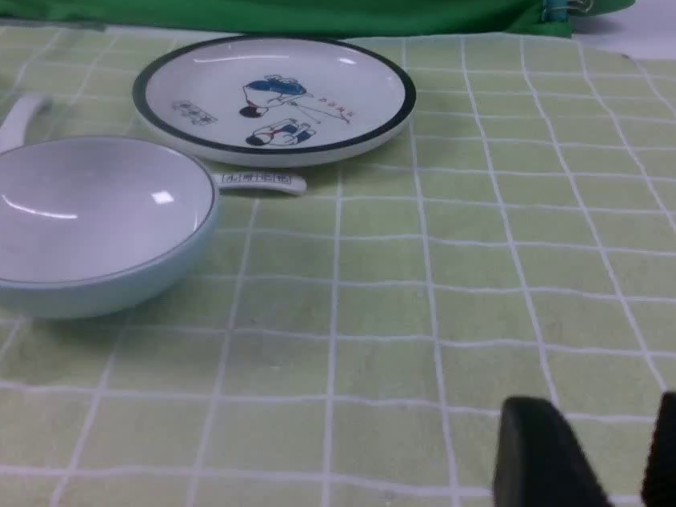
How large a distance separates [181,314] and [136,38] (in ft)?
1.061

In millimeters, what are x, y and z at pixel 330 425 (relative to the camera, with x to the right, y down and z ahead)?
(-2, 59, 249)

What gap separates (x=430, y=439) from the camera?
245mm

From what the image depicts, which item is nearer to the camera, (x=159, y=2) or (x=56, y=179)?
(x=56, y=179)

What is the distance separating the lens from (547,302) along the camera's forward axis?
1.006ft

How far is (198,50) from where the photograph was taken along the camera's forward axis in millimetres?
471

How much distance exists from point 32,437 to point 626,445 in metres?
0.199

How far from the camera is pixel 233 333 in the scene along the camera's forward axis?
28.5cm

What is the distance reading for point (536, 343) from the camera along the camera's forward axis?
28.6 cm

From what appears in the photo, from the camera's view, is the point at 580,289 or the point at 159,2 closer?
the point at 580,289

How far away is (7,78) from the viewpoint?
47.4 centimetres

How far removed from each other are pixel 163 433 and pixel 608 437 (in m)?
0.151

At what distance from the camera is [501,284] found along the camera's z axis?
0.316 metres

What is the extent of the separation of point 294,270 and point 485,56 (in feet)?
0.969

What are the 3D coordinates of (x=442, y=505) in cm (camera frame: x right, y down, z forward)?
(3.2, 7.8, 22.5)

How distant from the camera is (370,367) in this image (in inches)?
10.70

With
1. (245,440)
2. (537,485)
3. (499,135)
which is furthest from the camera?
(499,135)

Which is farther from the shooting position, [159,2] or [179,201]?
[159,2]

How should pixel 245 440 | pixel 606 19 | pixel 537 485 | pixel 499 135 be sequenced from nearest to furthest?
pixel 537 485 < pixel 245 440 < pixel 499 135 < pixel 606 19

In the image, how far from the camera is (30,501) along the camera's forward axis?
22.1 centimetres

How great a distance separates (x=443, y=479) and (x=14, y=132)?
0.306 m

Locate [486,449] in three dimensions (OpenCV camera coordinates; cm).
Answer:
(4.9, 6.5, 24.3)

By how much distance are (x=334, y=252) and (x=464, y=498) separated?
0.450ft
